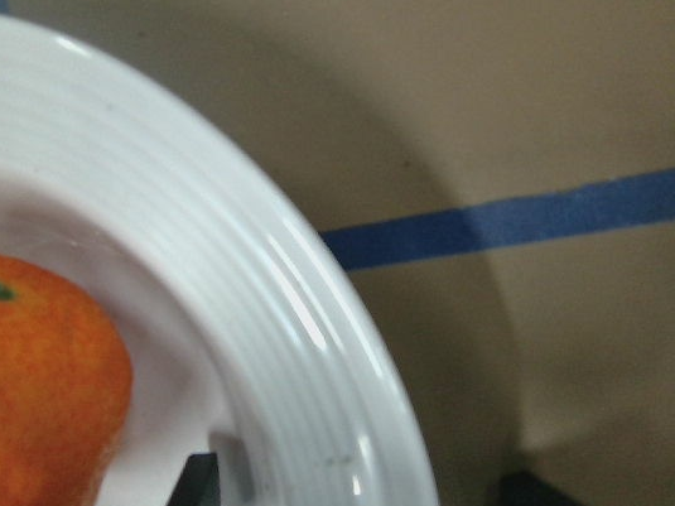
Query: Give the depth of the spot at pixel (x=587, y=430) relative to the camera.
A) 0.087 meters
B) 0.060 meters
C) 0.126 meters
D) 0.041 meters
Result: C
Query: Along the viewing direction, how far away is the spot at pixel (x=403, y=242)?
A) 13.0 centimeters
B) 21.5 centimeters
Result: A
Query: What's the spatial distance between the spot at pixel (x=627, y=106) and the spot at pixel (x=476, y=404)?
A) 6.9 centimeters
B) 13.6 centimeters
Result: A
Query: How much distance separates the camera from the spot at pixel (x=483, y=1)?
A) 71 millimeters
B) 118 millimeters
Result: B
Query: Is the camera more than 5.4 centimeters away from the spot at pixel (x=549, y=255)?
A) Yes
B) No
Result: A
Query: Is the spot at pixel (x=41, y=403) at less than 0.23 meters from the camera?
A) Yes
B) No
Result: A
